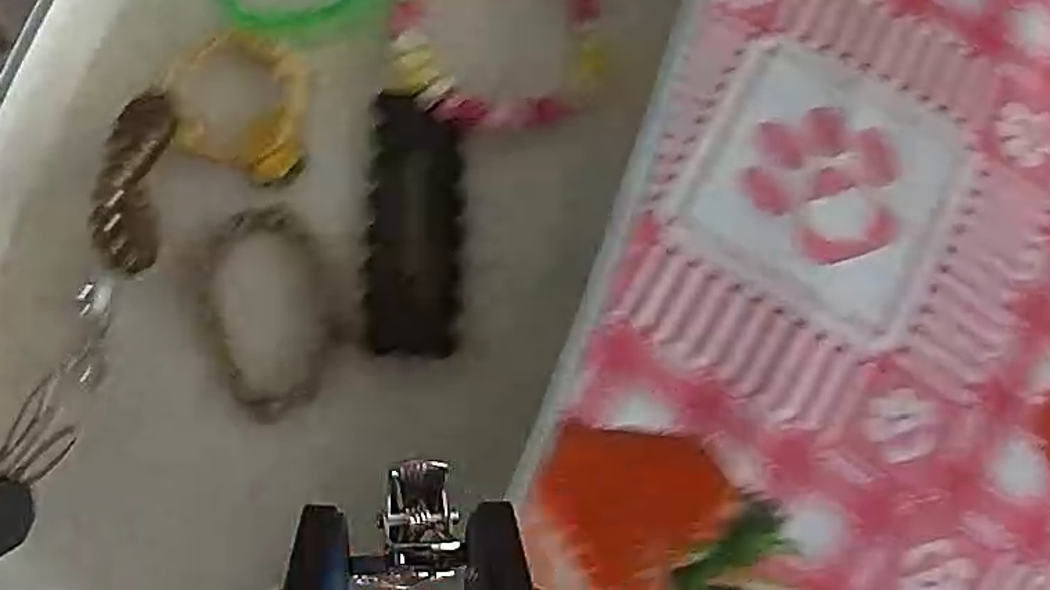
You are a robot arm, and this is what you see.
the black scalloped clip near <419, 208> depth estimate (mm): 236
the shallow white tray near <172, 514> depth estimate (mm): 248
width of the black scalloped clip near <419, 208> in scene (mm): 27
